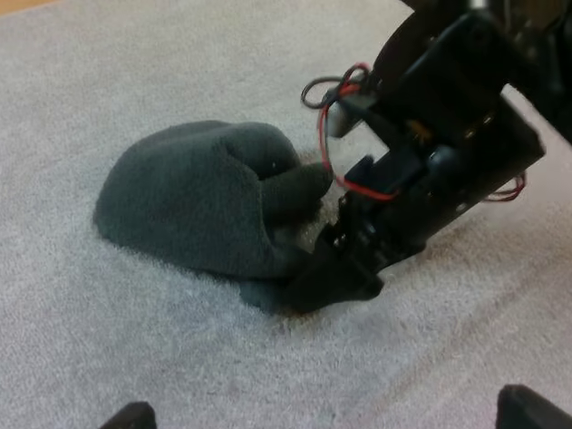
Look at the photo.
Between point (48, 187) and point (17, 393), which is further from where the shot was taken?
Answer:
Of point (17, 393) and point (48, 187), the one with the larger depth is point (48, 187).
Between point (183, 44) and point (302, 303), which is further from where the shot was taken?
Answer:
Of point (302, 303) and point (183, 44), the one with the larger depth is point (183, 44).
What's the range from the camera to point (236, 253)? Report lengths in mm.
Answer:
Along the camera's viewing axis, point (236, 253) is 299 mm out.
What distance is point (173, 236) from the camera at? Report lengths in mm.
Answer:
In this image, the depth of point (173, 236) is roughly 303 mm.
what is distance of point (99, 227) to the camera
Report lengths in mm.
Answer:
From the look of it, point (99, 227) is 326 mm from the camera.
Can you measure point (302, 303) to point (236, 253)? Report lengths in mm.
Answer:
The distance separating point (302, 303) and point (236, 253) is roughly 46 mm.
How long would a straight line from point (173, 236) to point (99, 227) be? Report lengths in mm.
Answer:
Going straight from point (173, 236) to point (99, 227) covers 53 mm.
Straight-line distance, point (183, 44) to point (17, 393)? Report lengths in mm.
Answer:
Point (183, 44) and point (17, 393) sit about 279 mm from each other.
